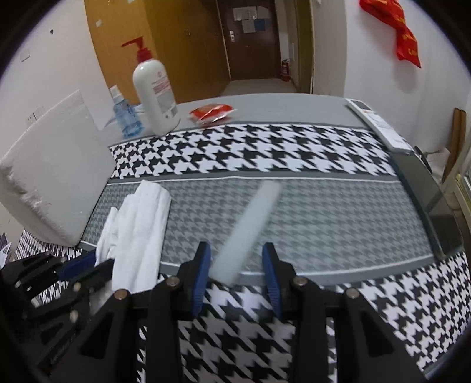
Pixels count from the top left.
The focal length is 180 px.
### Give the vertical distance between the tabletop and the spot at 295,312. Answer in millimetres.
It's 61 mm up.

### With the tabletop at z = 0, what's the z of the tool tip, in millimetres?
The tips are 17 mm up.

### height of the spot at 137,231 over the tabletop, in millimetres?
Its height is 22 mm.

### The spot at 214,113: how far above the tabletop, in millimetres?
It's 21 mm up.

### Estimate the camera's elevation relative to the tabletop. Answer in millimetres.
The camera is at 140 mm.

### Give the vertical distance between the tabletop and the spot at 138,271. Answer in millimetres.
Its height is 16 mm.

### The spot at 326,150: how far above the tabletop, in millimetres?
It's 0 mm up.

